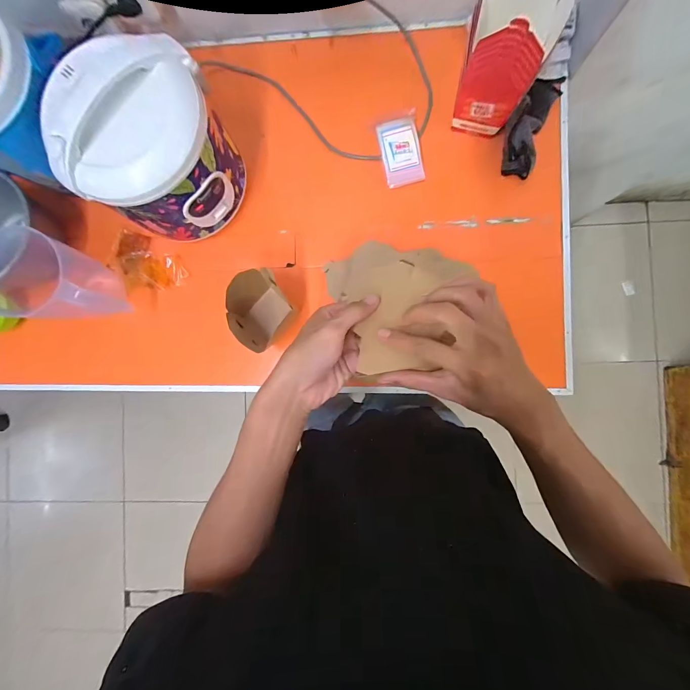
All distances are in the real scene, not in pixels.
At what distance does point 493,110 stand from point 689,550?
1798mm

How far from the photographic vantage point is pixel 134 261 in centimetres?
66.2

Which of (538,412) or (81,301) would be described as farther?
(81,301)

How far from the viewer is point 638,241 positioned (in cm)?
133.6

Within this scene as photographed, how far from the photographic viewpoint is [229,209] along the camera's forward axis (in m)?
0.625

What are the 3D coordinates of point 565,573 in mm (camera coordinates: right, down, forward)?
(236, 244, 341)

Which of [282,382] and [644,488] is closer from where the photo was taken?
[282,382]

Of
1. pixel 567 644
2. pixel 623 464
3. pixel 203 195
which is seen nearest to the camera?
pixel 567 644

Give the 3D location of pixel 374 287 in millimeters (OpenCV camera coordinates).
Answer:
(61, -120, 666)

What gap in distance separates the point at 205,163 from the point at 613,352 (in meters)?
1.782

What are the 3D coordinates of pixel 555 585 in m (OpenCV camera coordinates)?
(0.224, 0.256, 0.339)

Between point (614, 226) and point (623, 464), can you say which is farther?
point (623, 464)

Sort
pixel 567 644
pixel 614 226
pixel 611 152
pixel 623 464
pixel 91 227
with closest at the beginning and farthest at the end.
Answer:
pixel 567 644
pixel 91 227
pixel 611 152
pixel 614 226
pixel 623 464

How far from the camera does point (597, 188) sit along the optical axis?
116.0cm

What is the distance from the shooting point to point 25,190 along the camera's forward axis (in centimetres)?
59.5

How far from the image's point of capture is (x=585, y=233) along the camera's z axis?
1.397 metres

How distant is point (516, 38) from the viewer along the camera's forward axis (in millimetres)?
429

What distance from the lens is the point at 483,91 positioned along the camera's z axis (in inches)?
21.01

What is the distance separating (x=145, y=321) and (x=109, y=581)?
140.0 centimetres

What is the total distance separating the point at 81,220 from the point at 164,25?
1.378ft

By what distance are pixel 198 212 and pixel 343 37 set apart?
1.638 ft

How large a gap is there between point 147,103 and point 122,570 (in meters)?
1.787

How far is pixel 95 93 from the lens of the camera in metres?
0.439
